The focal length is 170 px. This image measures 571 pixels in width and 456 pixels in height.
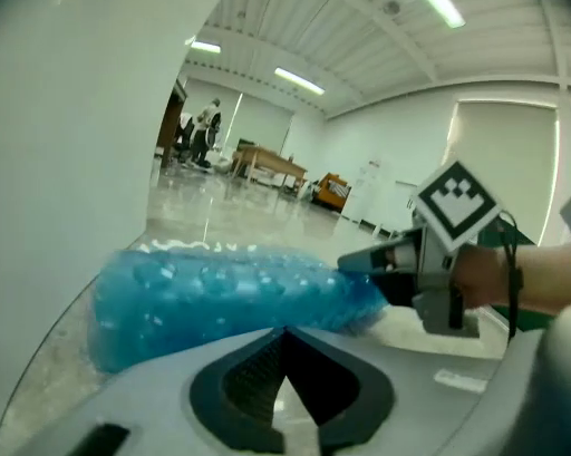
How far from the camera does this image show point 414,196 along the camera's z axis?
138 millimetres

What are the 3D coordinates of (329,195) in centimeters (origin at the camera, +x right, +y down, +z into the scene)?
(88.3, -65.8, 336.0)

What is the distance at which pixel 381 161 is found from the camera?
116.36 inches

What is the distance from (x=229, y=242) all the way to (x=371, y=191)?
10.468ft

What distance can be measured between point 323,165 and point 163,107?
484.6 cm

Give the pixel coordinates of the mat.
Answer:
[207,299]

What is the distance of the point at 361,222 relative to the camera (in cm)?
312.9

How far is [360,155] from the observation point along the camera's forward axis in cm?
348.2

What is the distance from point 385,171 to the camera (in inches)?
112.36

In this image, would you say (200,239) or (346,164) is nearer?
(200,239)

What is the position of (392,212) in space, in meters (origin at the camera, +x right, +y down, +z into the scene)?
(1.397, -0.229, 2.043)

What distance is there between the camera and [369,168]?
2.84 m

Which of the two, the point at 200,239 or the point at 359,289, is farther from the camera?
the point at 200,239

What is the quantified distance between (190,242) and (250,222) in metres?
0.28

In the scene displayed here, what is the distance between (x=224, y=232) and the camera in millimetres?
399

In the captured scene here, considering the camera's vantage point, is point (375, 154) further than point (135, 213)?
Yes

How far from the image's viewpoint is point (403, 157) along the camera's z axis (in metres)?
2.56

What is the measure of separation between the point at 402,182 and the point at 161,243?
99.05 inches
